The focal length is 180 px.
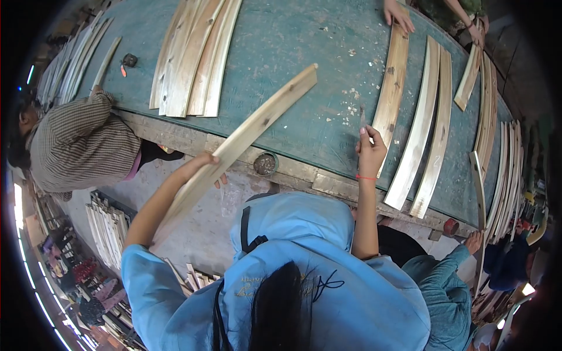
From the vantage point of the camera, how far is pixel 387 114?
442 mm

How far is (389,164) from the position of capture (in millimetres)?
490

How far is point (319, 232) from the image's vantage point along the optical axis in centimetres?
37.7

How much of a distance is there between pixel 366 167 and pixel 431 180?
1.087 ft

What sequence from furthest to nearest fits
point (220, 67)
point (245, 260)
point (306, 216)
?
point (220, 67)
point (306, 216)
point (245, 260)

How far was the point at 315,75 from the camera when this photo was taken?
1.421 ft

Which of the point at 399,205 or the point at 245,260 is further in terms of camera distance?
the point at 399,205

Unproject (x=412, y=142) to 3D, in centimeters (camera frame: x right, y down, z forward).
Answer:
(38.4, -10.1, 44.4)

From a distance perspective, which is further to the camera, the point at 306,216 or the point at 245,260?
the point at 306,216

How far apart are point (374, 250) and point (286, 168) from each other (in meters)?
0.320

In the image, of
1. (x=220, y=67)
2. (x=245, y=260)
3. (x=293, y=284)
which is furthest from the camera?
(x=220, y=67)

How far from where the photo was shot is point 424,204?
46.2 centimetres

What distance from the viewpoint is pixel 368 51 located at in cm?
44.4

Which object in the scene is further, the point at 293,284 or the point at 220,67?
the point at 220,67

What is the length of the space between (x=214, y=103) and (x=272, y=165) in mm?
248

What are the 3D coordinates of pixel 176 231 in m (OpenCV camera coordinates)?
(-1.085, 0.552, 1.512)

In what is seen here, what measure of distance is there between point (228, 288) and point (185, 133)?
493mm

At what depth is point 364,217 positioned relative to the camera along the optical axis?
36.7 centimetres

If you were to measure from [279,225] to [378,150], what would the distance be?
0.269 m

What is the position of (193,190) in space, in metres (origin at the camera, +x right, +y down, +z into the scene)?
(-0.221, 0.035, 0.393)

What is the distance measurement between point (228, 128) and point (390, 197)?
0.501 metres

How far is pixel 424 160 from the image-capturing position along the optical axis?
1.593ft

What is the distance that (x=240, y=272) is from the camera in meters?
0.265
